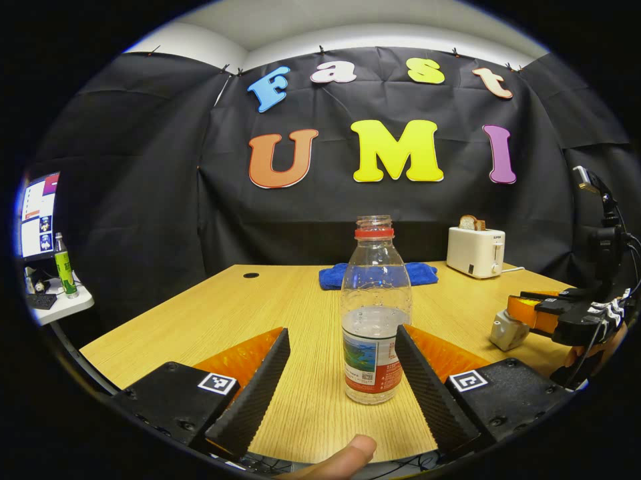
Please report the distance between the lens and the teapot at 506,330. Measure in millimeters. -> 169
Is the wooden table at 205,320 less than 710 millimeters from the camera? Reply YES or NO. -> YES
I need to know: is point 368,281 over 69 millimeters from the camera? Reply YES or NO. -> YES
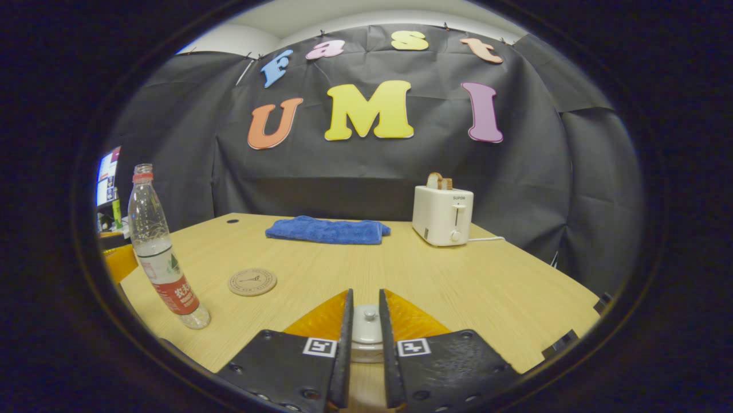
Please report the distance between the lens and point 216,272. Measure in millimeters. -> 270
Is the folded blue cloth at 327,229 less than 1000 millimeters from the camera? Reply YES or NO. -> YES
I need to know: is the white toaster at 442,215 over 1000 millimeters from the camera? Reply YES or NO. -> NO
